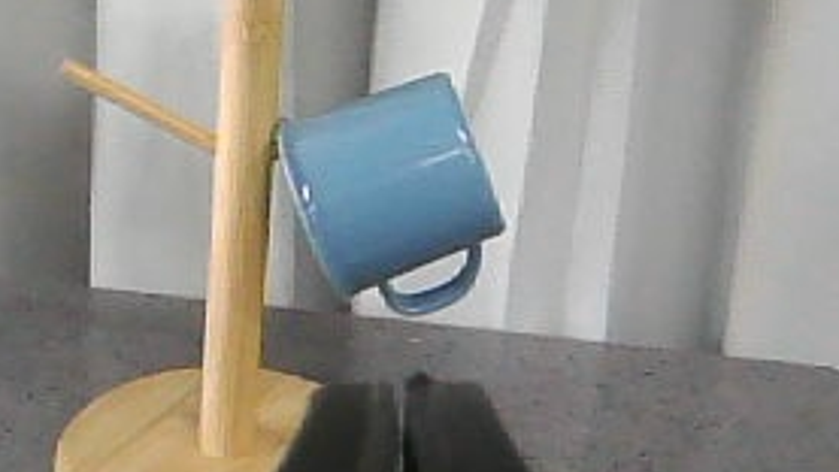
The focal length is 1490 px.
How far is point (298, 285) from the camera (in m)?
0.74
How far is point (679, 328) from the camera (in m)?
0.75
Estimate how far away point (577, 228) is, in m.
0.72
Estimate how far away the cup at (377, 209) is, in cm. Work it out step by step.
Physical size ≈ 6.7 cm
Opposite edges: (307, 233), (485, 174)
Apparent size = √((485 - 307)² + (233 - 174)²) = 188 px
Depth = focal length × physical size / apparent size = 1490 × 6.7 / 188 = 53.1 cm
